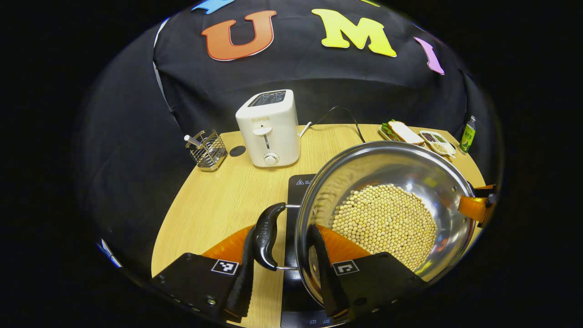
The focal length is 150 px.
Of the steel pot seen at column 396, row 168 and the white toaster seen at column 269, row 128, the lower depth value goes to the steel pot.
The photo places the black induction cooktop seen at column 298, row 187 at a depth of twenty-five centimetres.
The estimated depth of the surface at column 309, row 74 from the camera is forty-four centimetres.
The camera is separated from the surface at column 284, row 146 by thirty-one centimetres.
